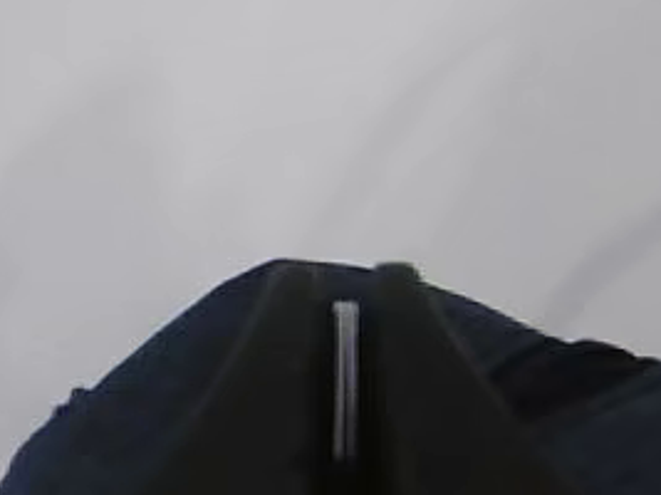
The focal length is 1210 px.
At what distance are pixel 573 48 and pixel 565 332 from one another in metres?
0.12

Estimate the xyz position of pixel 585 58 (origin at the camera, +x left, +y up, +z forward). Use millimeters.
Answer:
(-95, 70, 445)

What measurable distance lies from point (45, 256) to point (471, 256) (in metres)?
0.26

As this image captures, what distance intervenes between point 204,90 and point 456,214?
18.7cm

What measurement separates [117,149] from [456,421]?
540 mm

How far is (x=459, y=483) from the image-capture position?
8.2cm

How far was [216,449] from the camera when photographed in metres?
0.09

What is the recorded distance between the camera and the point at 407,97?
1.626 ft

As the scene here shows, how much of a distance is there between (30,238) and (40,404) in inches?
4.05

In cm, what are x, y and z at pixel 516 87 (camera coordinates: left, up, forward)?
(-7.1, 6.1, 46.0)

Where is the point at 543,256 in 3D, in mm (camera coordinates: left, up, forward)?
(-73, -3, 418)

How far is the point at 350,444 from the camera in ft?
0.35

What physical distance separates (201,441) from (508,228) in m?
0.35

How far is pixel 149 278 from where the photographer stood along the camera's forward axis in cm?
54.7

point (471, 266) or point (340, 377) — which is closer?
point (340, 377)

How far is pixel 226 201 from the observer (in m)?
0.54

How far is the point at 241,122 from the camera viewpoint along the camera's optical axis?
1.835 feet

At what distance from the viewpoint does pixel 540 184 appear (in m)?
0.43

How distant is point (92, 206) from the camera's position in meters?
0.60
